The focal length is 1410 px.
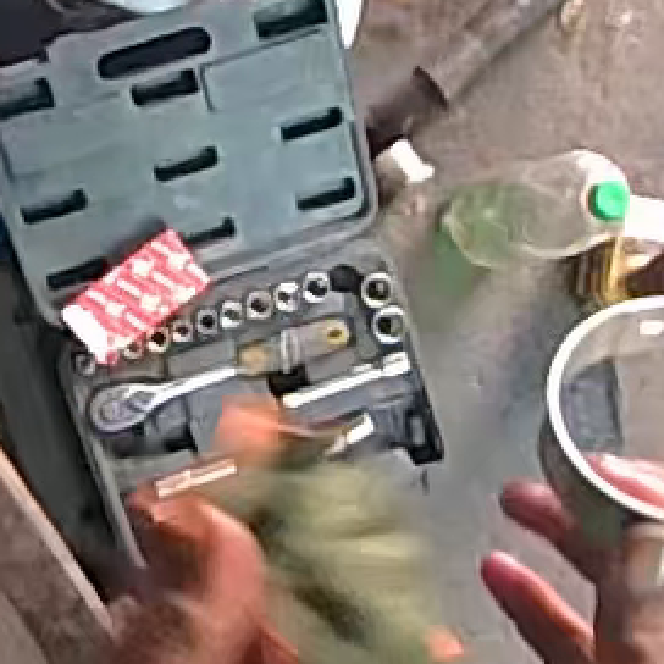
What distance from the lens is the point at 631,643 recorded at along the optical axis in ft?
1.17

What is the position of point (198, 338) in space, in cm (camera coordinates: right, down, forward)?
(-12.6, 0.6, 132.6)

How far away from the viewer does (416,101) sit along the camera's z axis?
1388mm

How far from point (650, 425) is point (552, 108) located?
1.166 ft

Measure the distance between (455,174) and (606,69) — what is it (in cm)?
20.8

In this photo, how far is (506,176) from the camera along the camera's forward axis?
132.8 cm

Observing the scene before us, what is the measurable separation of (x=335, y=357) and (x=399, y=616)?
35.91 inches

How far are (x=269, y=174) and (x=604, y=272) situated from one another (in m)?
0.35

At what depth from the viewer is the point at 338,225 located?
4.422ft

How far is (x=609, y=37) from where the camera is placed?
1.46 m

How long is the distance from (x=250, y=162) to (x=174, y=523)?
96.1 cm

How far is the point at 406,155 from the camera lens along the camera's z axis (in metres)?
1.39

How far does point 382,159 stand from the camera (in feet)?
4.53

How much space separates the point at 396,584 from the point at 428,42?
3.336ft

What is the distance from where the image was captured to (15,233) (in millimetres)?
1255

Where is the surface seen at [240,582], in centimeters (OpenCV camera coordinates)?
(-2.4, 6.4, 35.9)

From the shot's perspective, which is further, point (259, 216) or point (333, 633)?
point (259, 216)

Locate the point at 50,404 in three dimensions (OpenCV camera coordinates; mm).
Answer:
(-275, 70, 1363)

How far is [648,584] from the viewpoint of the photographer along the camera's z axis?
0.35 metres
